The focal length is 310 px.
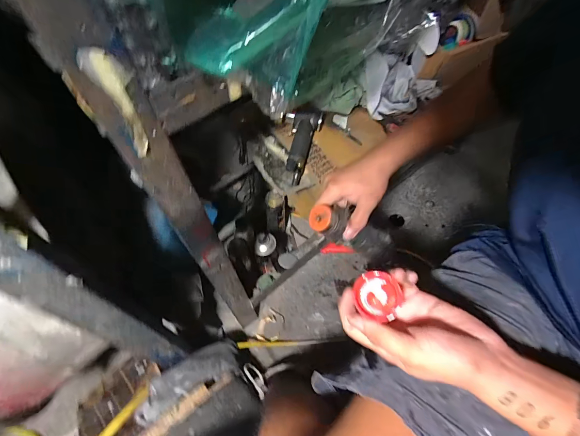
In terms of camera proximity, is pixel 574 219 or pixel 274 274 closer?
pixel 574 219

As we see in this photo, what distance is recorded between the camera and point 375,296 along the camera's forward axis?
1.009 feet

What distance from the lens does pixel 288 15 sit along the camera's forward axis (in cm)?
25.2

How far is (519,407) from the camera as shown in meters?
0.25

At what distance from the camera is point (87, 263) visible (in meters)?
0.64

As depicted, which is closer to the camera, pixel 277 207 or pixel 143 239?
pixel 143 239

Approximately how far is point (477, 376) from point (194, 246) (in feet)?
1.21

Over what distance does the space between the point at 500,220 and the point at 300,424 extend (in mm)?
888

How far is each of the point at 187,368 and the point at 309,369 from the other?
0.28 metres

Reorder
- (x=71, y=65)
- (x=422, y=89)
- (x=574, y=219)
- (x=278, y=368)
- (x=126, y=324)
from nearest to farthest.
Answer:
(x=71, y=65) < (x=574, y=219) < (x=126, y=324) < (x=278, y=368) < (x=422, y=89)

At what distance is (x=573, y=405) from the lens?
24.7cm

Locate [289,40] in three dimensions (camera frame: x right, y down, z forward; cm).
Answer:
(-0.1, -15.5, 27.0)

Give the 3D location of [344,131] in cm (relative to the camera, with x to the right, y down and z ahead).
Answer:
(12.2, -19.3, 69.6)

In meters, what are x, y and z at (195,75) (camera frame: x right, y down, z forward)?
(-0.089, -0.133, 0.286)

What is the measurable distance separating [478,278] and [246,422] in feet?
1.48

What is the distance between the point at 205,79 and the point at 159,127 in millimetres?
64

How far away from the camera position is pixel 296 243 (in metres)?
1.01

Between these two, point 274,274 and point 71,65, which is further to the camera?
point 274,274

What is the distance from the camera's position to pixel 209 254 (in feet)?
1.61

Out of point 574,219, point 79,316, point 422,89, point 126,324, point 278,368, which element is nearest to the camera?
point 574,219

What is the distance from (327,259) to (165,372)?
0.51 metres

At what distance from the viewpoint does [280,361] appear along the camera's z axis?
75.0 centimetres

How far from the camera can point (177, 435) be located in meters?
0.51
